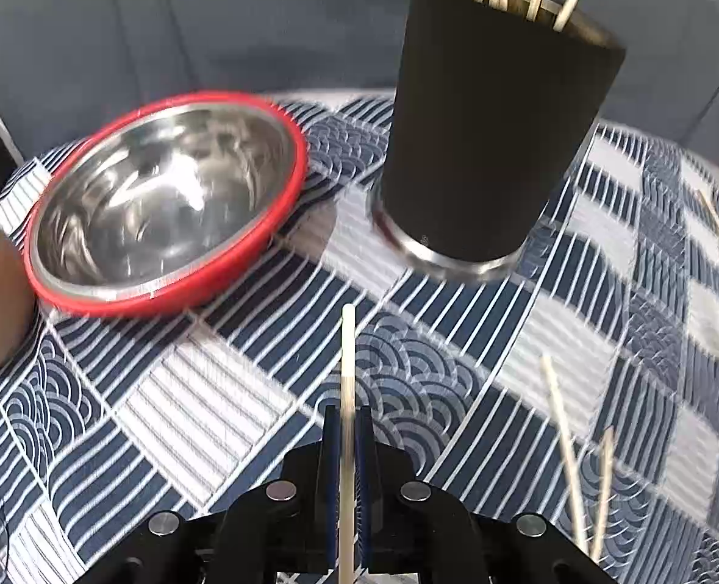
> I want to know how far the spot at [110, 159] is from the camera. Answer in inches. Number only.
8.3
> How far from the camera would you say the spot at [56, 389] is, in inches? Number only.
6.5
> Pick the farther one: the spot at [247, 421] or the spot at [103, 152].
spot at [103, 152]
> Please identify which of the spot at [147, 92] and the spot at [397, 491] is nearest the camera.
spot at [397, 491]
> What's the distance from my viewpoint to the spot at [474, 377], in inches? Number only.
7.7
